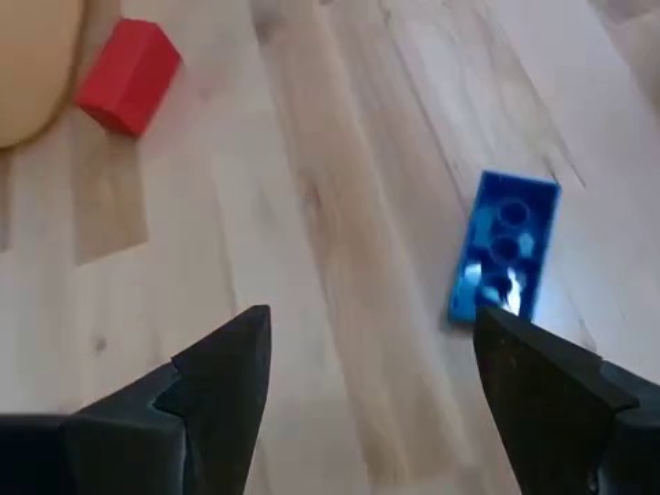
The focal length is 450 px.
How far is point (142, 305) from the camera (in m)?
0.236
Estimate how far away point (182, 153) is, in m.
0.261
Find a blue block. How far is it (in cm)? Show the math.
Position in the image: (516, 200)
Edge pixels: (463, 243), (544, 261)
Apparent size = √((544 − 463)² + (261 − 243)²) = 83 px
Physical size ≈ 3.2 cm
Distance = focal length × physical size ÷ apparent size = 450 × 3.2 ÷ 83 = 17.3 cm
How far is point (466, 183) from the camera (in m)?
0.216
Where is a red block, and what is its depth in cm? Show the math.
Position in the image: (121, 91)
Edge pixels: (103, 124), (159, 28)
Apparent size = √((159 − 103)² + (124 − 28)²) = 111 px
Physical size ≈ 6.5 cm
Distance = focal length × physical size ÷ apparent size = 450 × 6.5 ÷ 111 = 26.4 cm
